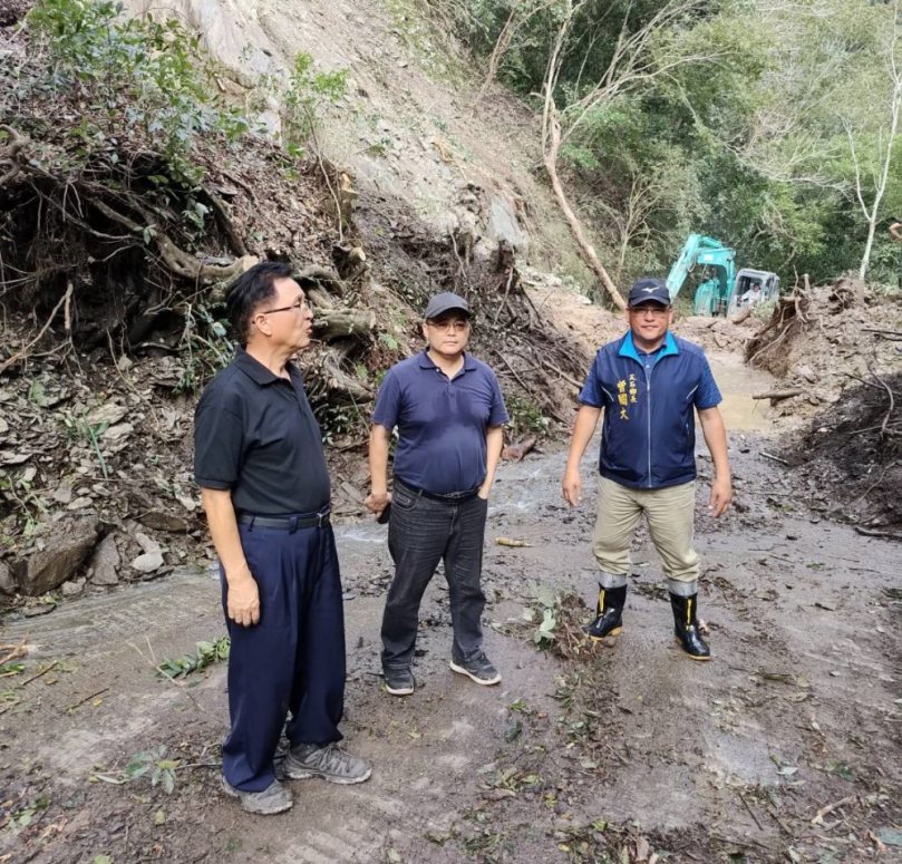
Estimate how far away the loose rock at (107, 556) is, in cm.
427.0
